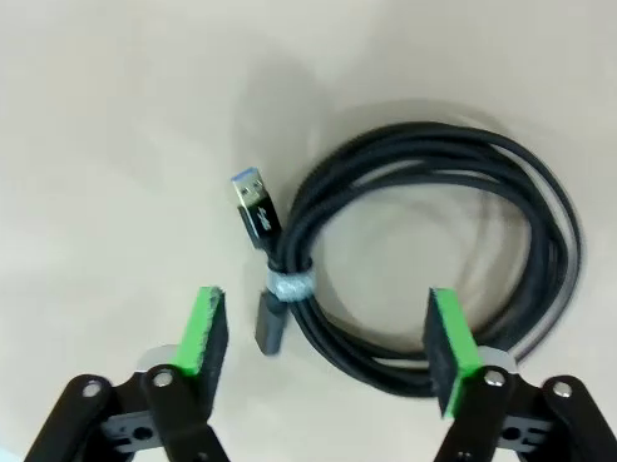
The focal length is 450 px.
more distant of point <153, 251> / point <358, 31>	Point <153, 251>.
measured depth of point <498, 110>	17.0 cm.
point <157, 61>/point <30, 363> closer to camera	Point <157, 61>.
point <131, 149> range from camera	19.0 cm.
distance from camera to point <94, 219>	20.7 cm.
